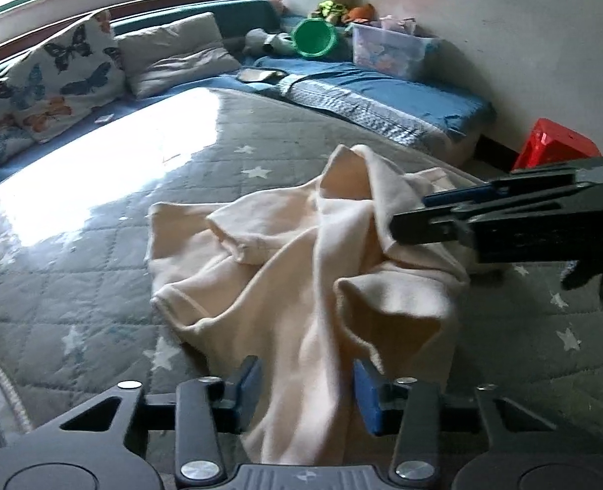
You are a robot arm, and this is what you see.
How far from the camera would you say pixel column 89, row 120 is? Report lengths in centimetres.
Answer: Approximately 133.9 centimeters.
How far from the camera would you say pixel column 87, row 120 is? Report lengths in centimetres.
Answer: Approximately 133.8 centimeters.
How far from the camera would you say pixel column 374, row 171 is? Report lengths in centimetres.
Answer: Approximately 22.6 centimeters.
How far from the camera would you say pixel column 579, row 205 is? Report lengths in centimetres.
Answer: Approximately 11.3 centimeters.
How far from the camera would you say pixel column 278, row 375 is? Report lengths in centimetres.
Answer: Approximately 15.5 centimeters.
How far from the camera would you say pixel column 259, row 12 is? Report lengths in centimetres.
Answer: Approximately 200.0 centimeters.
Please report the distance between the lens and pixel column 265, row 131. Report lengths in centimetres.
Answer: Approximately 44.6 centimeters.
